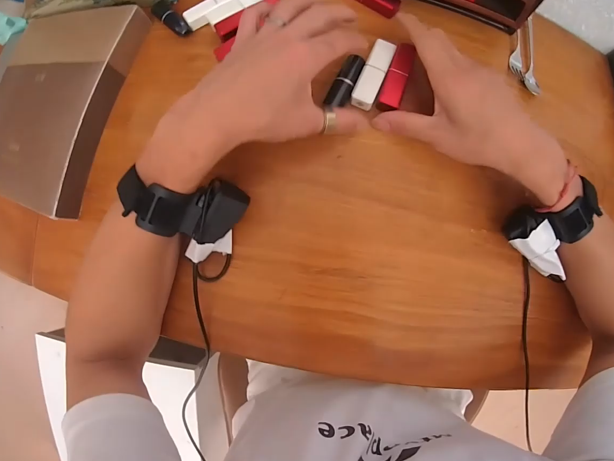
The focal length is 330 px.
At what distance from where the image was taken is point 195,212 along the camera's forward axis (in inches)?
9.61

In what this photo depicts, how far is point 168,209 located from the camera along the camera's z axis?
0.22 m

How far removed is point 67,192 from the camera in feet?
0.90

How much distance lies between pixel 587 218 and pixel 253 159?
314 mm

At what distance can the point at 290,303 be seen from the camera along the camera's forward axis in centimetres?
29.1

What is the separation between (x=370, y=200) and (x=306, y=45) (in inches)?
5.71

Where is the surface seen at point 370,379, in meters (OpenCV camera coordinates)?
(0.063, 0.144, 0.293)

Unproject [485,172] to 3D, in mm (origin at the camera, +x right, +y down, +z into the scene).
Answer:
(179, -60, 291)

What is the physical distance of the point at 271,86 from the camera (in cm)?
21.1

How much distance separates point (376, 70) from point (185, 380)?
52.5 centimetres

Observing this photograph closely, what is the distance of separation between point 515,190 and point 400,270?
153mm

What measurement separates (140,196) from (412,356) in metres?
0.27

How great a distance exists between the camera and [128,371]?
0.778ft

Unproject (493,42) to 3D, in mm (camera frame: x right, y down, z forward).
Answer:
(223, -227, 299)

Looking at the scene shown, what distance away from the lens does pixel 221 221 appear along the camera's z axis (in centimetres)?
25.0

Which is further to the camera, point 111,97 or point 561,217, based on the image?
point 111,97

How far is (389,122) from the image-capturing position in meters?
0.28

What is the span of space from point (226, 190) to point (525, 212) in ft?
0.82

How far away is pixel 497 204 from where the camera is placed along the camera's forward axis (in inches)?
11.41
